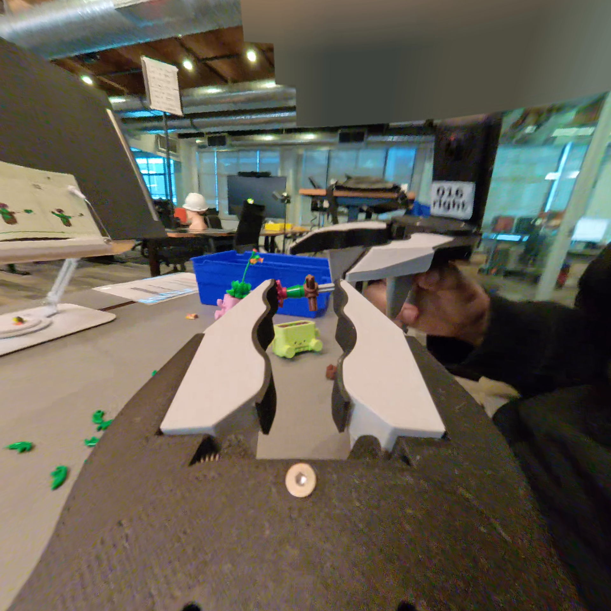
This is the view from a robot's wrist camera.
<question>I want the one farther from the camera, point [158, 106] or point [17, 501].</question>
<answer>point [158, 106]</answer>
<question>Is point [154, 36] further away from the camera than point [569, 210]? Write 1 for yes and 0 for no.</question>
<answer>0</answer>
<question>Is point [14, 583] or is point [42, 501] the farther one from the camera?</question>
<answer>point [42, 501]</answer>
